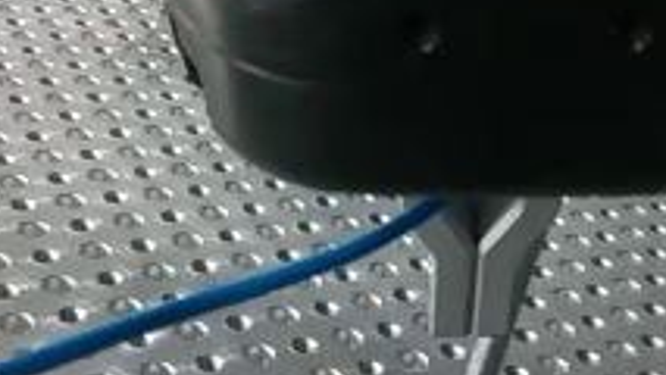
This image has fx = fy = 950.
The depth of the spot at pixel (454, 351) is 28 centimeters.
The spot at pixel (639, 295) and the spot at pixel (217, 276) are 15 centimeters apart.
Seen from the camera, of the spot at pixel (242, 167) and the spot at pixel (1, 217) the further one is the spot at pixel (242, 167).
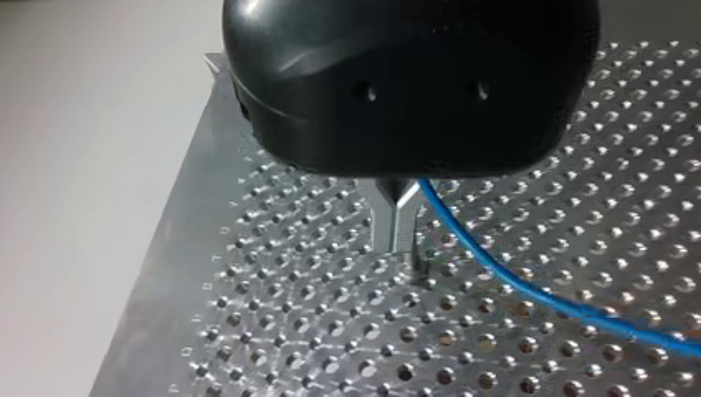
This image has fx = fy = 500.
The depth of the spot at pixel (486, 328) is 27 centimeters.
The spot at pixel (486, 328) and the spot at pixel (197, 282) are 17 centimeters apart.
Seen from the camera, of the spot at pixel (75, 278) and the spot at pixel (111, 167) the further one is the spot at pixel (111, 167).
